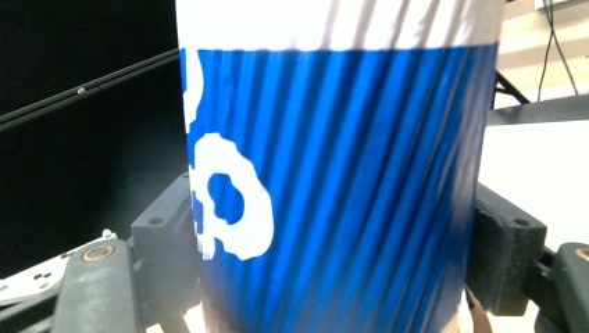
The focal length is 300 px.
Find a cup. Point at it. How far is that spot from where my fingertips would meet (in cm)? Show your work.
Where the fingertips would meet: at (317, 183), depth ≈ 11.2 cm
Cup: at (334, 182), depth ≈ 4.9 cm
Ahead = object depth − fingertip depth = 4.9 − 11.2 = -6.3 cm
Right of the fingertips ≈ -0.2 cm
Down from the fingertips ≈ -0.4 cm
Total distance = √(ahead² + right² + down²) = √((-6.3)² + (-0.2)² + (-0.4)²) = 6.3 cm
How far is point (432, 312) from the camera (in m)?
0.061
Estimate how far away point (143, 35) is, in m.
1.174
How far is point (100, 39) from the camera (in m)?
1.081
